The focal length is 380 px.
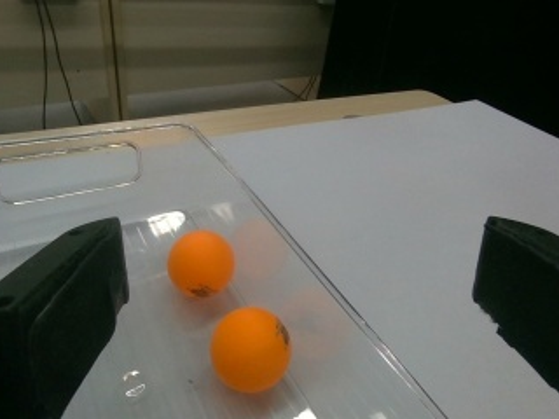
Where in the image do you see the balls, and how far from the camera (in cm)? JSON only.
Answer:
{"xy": [201, 264], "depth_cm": 21.3}

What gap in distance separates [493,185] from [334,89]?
114.2 cm

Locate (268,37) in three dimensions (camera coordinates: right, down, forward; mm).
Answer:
(-50, -734, 1612)

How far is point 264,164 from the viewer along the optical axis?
37.9 centimetres

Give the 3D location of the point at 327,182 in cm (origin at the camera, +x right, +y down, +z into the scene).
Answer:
(4.6, -2.7, 37.5)

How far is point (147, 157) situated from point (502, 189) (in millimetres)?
373

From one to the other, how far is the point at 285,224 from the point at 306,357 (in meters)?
0.120

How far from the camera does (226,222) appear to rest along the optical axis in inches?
11.82

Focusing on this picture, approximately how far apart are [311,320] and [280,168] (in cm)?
17.7

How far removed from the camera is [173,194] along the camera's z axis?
30.4 cm

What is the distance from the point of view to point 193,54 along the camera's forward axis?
1482 millimetres

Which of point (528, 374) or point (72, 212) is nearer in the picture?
point (528, 374)

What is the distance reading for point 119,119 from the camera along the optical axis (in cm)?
146.2

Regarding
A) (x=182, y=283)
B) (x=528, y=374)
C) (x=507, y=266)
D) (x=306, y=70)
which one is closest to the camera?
(x=507, y=266)

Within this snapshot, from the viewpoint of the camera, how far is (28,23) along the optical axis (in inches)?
44.52

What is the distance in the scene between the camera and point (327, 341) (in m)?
0.232

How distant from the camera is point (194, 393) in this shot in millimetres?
192

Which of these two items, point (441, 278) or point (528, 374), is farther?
point (441, 278)
